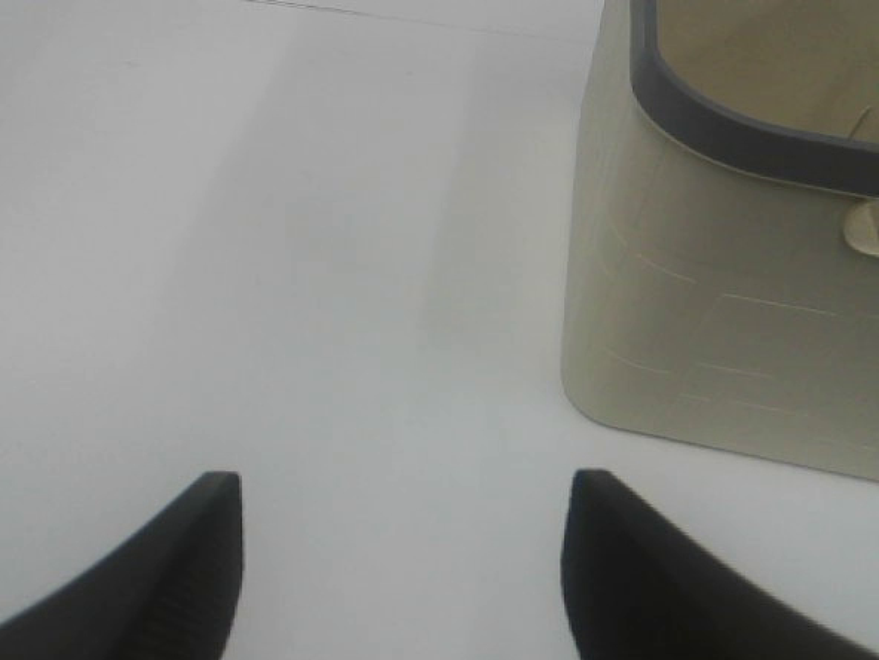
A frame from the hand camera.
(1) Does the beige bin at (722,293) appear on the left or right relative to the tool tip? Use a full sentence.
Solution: Aligning the TCP with the beige bin at (722,293) requires a shift to the right.
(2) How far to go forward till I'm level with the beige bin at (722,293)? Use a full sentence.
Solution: Counting only the direction the gripper points, the beige bin at (722,293) is ahead of the jaw tips by 0.183 m.
